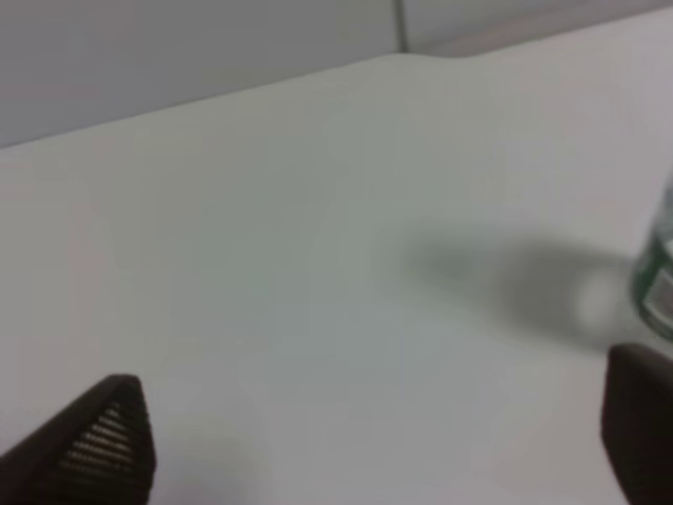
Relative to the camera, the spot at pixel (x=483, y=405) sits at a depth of 27.9 centimetres.
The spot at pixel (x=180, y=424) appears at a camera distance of 29.4 centimetres.
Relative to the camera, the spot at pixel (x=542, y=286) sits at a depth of 31.4 centimetres.
